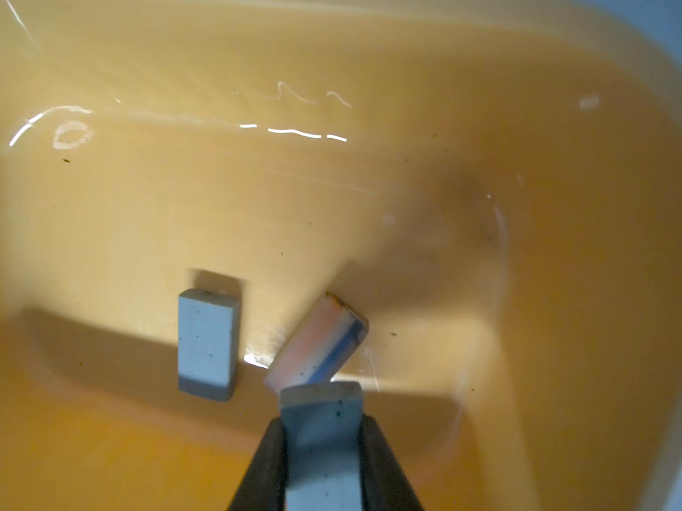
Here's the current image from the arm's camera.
Q: The shallow yellow storage box at (160, 190) - up or down from the gripper's centerline in the wrist image?
A: up
Q: In the left-right direction, how far is the shallow yellow storage box at (160, 190) from the fingers (inches)? Round it. Write numbers in words.
A: left three inches
Q: fingertips to the grey-blue eraser at (321, 443) under 1 inch? Reply YES or NO.
A: YES
